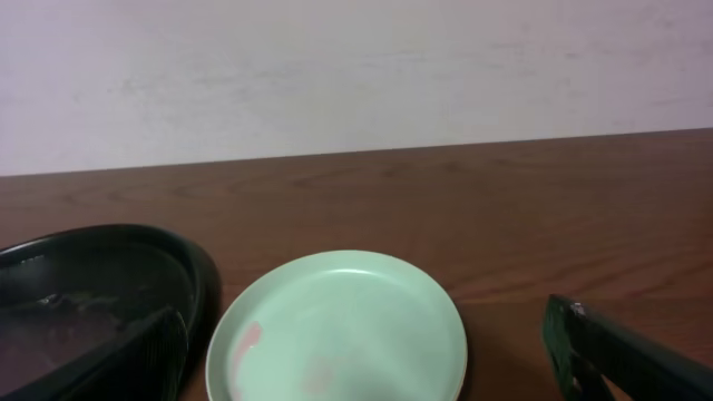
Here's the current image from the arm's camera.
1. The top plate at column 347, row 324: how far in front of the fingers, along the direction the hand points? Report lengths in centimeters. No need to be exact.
16 cm
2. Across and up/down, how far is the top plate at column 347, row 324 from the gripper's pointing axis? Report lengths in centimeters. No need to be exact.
left 1 cm, down 15 cm
